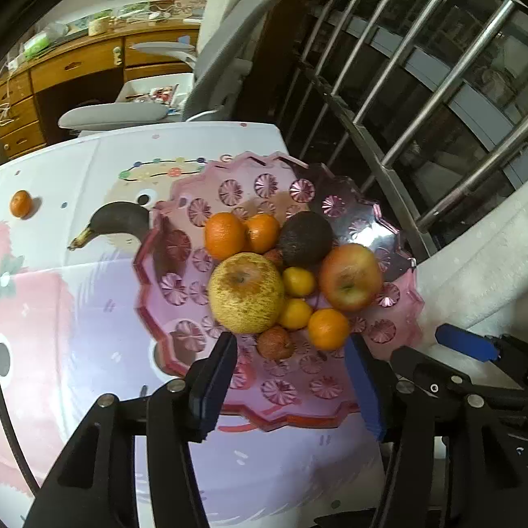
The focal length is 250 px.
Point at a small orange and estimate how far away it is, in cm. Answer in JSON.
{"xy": [224, 232], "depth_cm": 21.5}
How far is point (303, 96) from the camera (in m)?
0.539
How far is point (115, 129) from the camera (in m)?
0.307
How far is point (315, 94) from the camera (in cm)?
48.3
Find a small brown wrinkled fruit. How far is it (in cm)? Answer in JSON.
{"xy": [276, 345], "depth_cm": 20.7}
